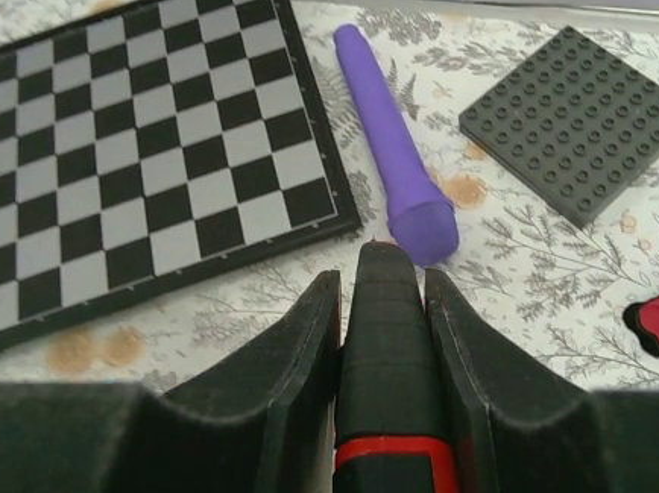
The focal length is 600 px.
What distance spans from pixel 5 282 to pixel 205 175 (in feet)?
0.565

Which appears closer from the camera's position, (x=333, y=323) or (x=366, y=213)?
(x=333, y=323)

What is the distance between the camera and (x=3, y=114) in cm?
56.0

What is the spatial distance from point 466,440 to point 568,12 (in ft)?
1.730

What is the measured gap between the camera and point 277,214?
0.455m

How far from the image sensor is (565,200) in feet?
1.335

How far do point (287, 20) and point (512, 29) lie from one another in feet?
0.662

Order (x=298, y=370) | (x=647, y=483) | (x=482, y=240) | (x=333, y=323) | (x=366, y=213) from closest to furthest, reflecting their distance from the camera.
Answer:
(x=647, y=483)
(x=298, y=370)
(x=333, y=323)
(x=482, y=240)
(x=366, y=213)

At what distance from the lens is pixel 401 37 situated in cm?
52.5

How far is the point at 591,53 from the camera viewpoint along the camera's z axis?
449mm

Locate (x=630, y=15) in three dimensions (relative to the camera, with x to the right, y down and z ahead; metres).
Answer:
(0.264, -0.203, 0.487)

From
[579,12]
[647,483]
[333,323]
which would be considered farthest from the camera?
[579,12]

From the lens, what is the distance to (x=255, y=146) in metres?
0.484

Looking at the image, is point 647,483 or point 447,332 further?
point 447,332

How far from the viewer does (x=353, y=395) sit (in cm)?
10.0

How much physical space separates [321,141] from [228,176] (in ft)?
0.256

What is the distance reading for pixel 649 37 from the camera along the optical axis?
1.540 ft

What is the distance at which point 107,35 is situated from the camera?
0.575 m

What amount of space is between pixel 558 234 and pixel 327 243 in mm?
172

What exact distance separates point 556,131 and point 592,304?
131 mm

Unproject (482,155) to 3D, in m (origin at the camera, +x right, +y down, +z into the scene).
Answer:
(0.121, -0.072, 0.460)

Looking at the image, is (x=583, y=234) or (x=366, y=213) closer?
(x=583, y=234)

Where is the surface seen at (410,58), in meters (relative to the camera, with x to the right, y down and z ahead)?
(0.072, -0.166, 0.513)
